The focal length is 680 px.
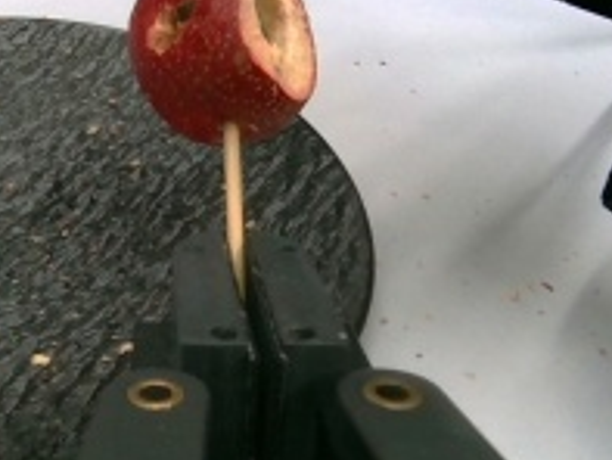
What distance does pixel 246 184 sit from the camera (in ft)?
0.760

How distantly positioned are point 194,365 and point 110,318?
10.8 cm

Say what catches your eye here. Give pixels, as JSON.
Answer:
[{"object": "thin wooden skewer", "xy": [231, 178]}]

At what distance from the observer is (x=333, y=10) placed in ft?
1.296

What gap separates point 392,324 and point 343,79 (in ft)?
0.507

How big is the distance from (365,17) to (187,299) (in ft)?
1.112

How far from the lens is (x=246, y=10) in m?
0.091

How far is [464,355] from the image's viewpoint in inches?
8.57

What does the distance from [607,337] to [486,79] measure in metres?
0.170

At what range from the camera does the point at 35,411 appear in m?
0.145

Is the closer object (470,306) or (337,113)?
(470,306)

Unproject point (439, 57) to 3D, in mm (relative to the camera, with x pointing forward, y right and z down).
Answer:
(378, 67, -90)

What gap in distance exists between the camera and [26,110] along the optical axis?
23.4cm

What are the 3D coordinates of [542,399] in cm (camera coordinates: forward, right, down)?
(21.4, 6.7, 5.0)

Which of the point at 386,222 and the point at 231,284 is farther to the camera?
the point at 386,222

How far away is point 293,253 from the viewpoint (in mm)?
101

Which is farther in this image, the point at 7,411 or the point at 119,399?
the point at 7,411

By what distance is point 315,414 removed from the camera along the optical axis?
78 millimetres
